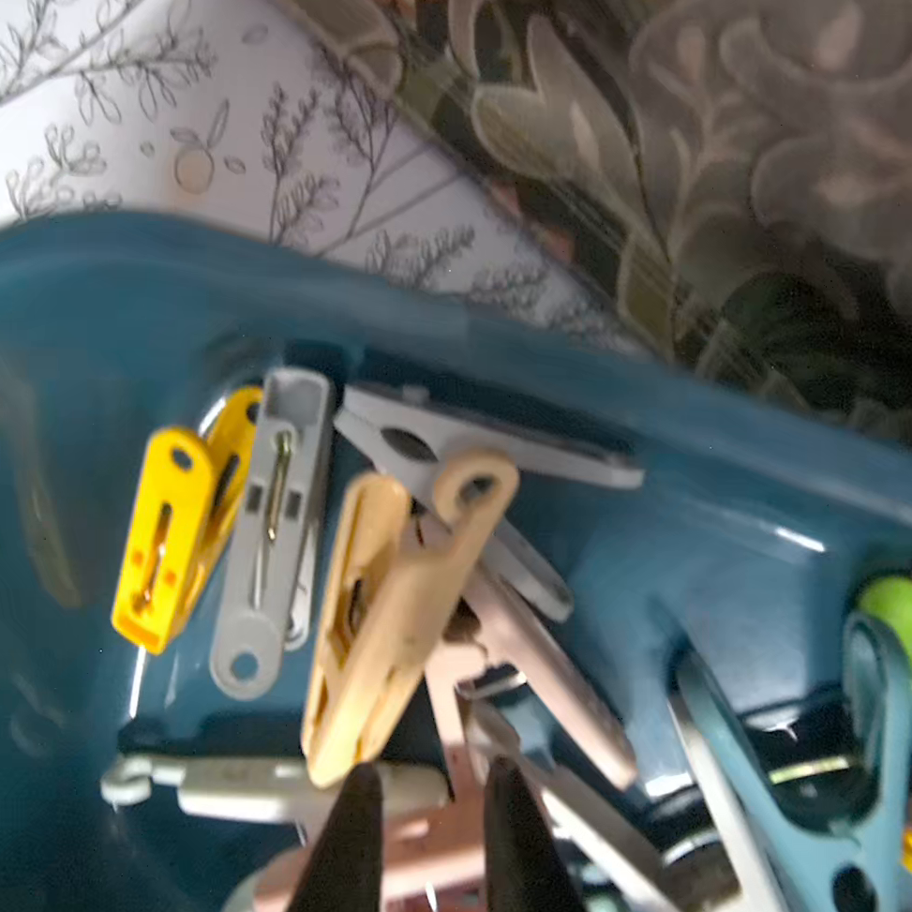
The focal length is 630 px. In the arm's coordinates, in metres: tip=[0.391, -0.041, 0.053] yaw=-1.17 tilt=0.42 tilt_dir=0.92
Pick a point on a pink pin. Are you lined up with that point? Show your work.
Pink pin: at (419, 841)
Spot straight below the gripper: (456, 715)
Error right in the picture ≈ -0.007 m
Error up in the picture ≈ -0.021 m
Picture right, in the arm's axes = (cos(yaw), sin(yaw)) = (cos(-1.17), sin(-1.17)) = (0.390, -0.921)
Picture up, in the arm's axes = (-sin(yaw), cos(yaw)) = (0.921, 0.390)
Move = error right * picture right + error up * picture up = -0.007 * (0.390, -0.921) + (-0.021) * (0.921, 0.390) = (-0.022, -0.002) m
Goal = tip + move = (0.391, -0.041) + (-0.022, -0.002) = (0.369, -0.043) m
Length of the move = sqrt((-0.022)^2 + (-0.002)^2) = 0.022 m
Lined up (within 0.02 m)? 0.022 >= 0.02, so no
